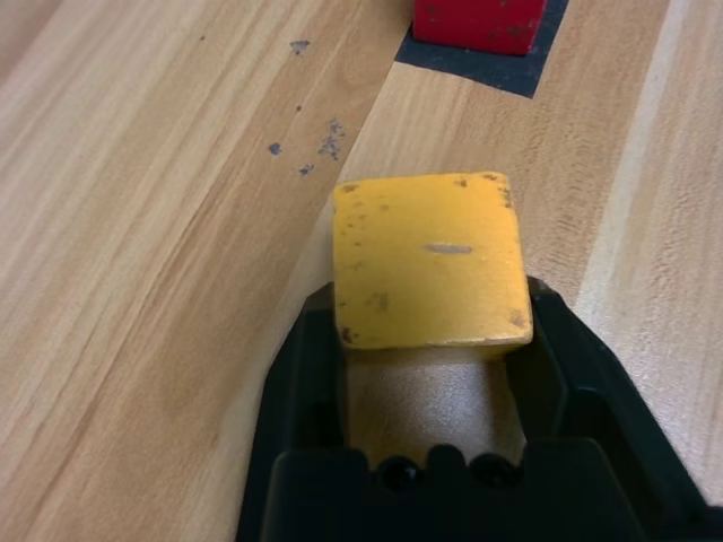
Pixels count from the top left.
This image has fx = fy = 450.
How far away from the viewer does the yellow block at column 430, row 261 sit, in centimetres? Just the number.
10.0
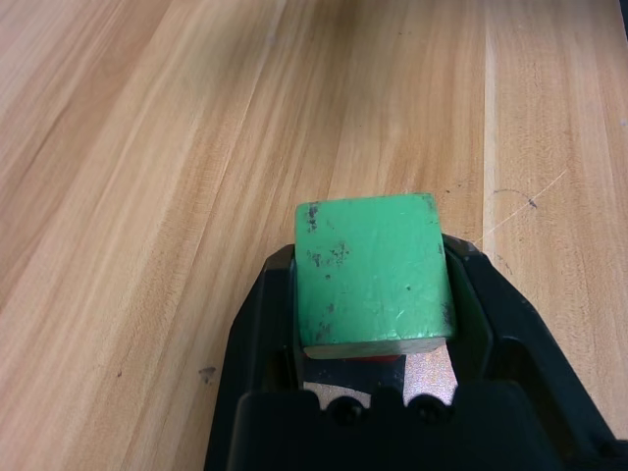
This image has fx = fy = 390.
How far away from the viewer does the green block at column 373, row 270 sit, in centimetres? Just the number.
11.3
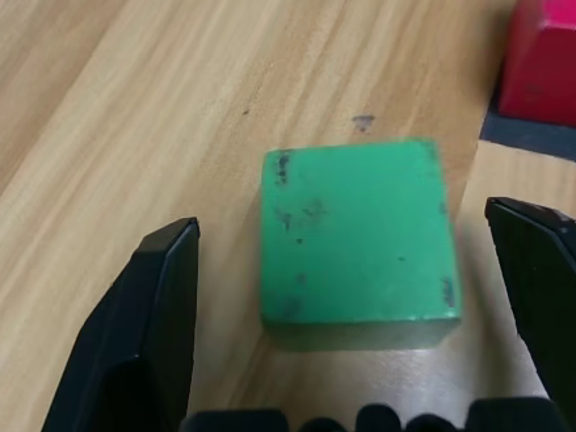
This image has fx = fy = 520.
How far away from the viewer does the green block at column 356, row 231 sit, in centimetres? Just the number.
11.5
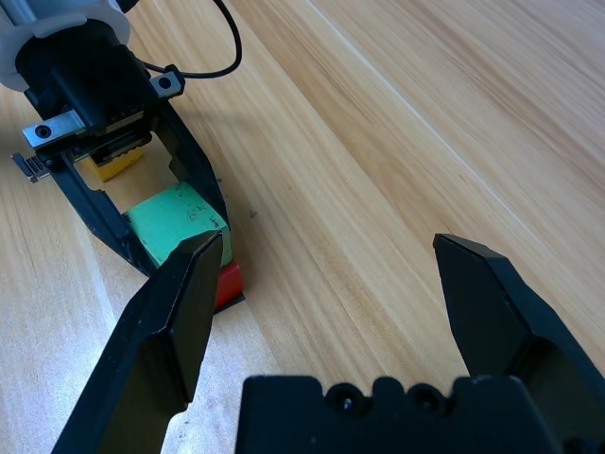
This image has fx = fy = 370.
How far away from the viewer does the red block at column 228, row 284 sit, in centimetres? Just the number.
23.8
